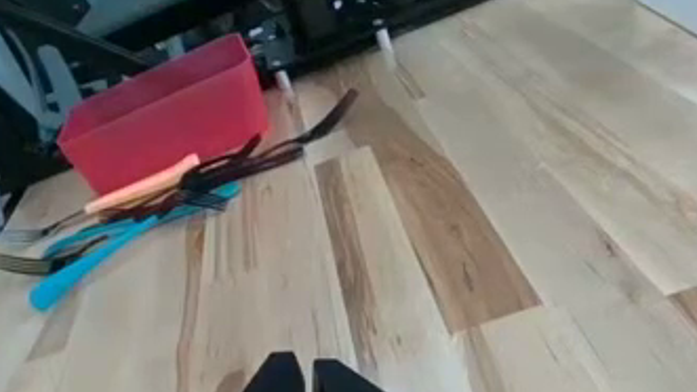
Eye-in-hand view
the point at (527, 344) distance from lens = 30.0 cm.
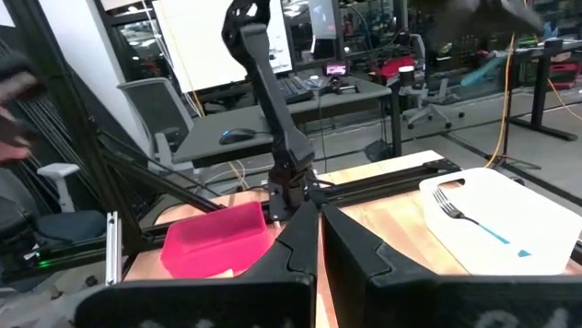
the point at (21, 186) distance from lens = 159.7 cm.
